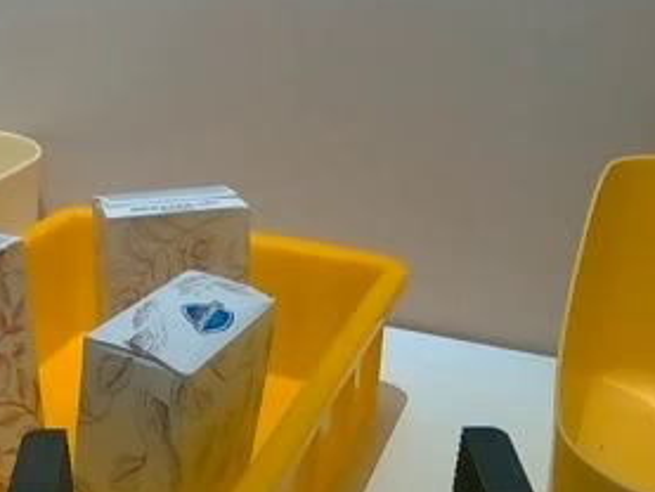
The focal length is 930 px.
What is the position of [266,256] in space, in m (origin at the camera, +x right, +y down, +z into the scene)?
(-0.030, 0.005, 0.440)

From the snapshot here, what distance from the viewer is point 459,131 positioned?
1.605 ft

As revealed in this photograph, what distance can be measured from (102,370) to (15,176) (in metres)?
0.270

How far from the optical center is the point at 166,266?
1.244 feet

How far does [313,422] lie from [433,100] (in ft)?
0.780

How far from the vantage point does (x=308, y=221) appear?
52.9 cm

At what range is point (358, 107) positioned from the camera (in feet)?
1.638

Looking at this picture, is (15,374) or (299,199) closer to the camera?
(15,374)

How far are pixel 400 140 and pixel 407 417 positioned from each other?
147 mm

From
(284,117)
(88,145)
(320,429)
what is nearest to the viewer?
(320,429)

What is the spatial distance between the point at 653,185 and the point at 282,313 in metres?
0.179

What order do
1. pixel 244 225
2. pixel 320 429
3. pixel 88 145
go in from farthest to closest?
1. pixel 88 145
2. pixel 244 225
3. pixel 320 429

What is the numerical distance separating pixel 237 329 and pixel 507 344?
272 millimetres

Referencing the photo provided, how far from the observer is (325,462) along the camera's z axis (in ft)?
1.163

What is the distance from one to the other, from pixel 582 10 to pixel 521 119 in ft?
0.190

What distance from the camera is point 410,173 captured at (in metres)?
0.504

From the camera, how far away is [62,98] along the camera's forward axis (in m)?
0.546

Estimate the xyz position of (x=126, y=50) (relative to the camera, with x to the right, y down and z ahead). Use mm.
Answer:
(-115, -111, 524)

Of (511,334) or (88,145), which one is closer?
(511,334)

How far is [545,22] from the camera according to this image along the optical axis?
0.461 m

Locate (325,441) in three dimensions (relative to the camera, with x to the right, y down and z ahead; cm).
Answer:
(-0.1, 7.2, 34.6)

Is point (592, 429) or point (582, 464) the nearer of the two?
point (582, 464)

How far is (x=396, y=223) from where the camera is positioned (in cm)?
51.6
